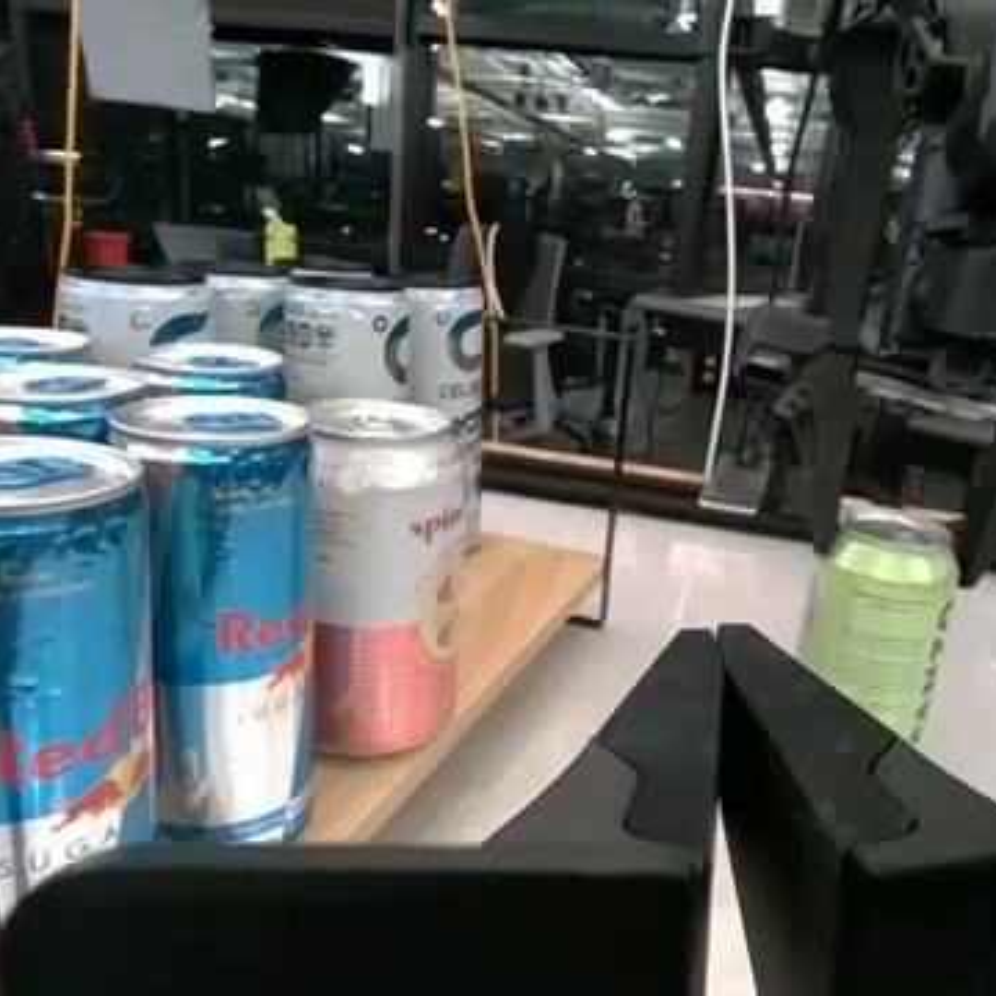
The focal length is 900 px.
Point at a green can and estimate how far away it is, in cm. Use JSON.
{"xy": [886, 571], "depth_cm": 38.4}
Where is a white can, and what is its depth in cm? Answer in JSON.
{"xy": [136, 305], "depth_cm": 34.8}
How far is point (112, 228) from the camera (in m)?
2.62
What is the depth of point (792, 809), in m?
0.07
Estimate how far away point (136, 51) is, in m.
2.63
